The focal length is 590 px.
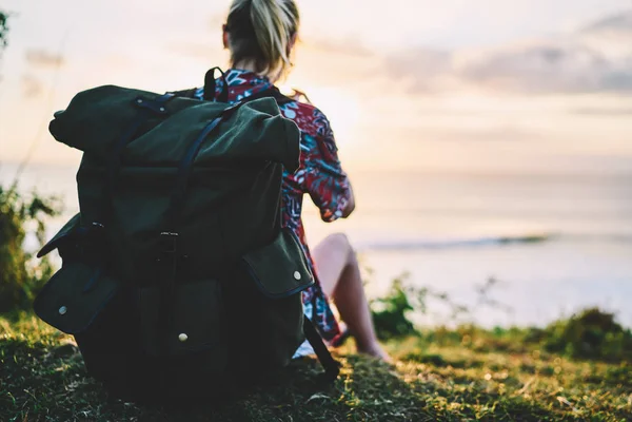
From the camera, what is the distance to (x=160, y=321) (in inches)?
73.6

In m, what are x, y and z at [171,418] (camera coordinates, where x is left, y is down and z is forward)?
(0.53, 0.76, 2.17)

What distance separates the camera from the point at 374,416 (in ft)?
7.89

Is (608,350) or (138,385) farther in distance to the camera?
(608,350)

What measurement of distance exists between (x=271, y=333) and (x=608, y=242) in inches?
595

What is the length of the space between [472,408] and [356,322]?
3.12 feet

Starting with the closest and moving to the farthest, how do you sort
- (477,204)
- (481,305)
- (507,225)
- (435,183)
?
(481,305) < (507,225) < (477,204) < (435,183)

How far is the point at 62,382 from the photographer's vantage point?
7.86 feet

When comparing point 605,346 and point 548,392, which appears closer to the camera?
point 548,392

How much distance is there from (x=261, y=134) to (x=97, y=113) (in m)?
0.65

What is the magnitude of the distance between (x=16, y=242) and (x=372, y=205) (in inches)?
681

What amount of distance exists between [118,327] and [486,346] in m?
3.80

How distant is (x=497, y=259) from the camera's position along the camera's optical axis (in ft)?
39.1

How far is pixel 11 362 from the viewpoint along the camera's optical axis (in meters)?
2.49

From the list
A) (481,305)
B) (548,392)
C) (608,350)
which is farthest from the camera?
(481,305)

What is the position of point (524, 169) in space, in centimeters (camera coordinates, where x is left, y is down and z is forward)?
(-1925, -385, 5491)

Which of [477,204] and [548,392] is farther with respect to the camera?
[477,204]

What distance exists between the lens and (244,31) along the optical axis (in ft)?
8.56

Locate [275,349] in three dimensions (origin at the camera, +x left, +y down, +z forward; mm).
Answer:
(140, 478, 2049)

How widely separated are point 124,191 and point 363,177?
3617 cm

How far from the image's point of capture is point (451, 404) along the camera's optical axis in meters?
2.56

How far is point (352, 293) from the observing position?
3.29 m

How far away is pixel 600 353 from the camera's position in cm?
477
